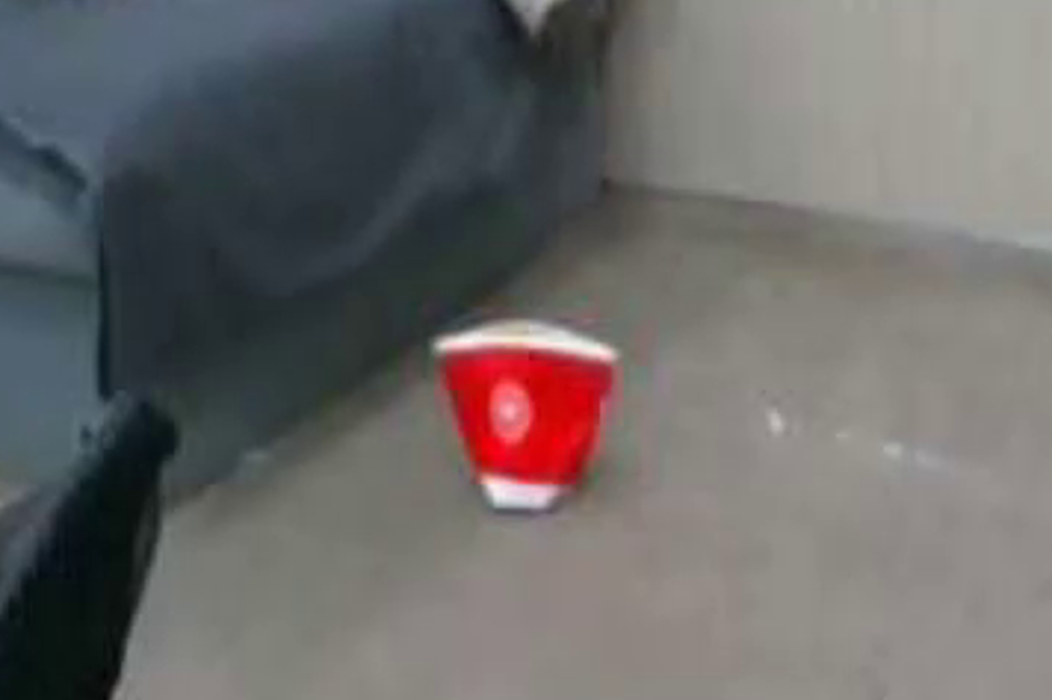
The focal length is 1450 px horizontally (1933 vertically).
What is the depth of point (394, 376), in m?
1.378
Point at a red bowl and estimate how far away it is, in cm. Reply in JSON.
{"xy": [527, 385], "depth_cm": 115.1}
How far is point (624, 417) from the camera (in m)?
1.292
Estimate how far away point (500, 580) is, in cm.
110.6
